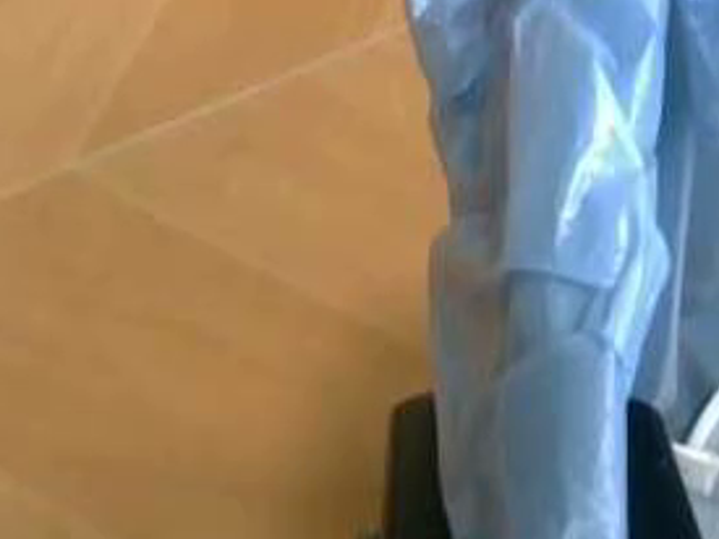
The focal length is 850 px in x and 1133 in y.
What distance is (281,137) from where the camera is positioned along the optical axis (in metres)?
0.53

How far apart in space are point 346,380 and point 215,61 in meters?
0.19

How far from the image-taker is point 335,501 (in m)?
0.43

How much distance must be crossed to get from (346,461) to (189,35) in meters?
0.25

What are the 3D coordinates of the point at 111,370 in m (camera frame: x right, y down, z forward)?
(-0.134, 0.043, 0.475)

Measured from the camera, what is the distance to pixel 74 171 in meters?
0.53

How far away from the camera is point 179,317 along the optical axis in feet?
1.59

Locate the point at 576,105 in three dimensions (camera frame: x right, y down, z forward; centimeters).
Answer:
(2.2, -1.2, 8.6)

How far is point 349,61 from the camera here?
54.5 cm

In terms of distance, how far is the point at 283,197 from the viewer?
1.671 ft

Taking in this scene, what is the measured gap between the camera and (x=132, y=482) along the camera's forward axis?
0.45m

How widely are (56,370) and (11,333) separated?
3.4 cm

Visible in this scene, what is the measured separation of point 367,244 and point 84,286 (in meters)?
0.16

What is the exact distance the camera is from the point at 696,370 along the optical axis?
0.762 ft

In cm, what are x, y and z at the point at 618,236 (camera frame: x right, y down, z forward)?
(2.7, -0.2, 8.5)

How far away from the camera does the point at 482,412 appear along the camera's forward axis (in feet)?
0.30
